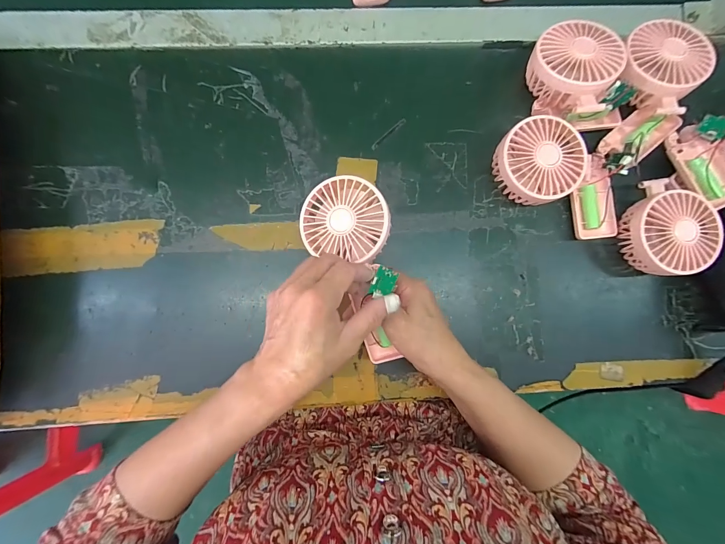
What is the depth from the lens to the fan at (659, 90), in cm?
34.7
